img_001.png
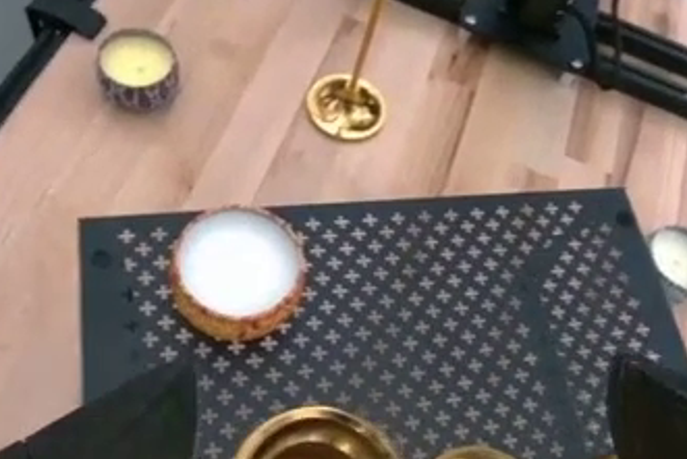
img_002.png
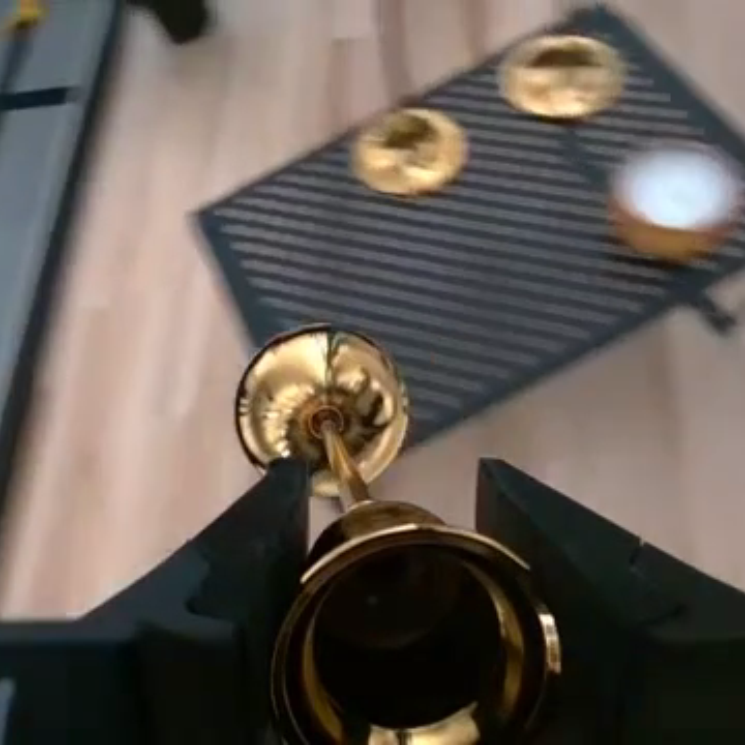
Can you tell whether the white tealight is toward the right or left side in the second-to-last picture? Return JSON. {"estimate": "left"}
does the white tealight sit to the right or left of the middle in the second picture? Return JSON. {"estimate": "right"}
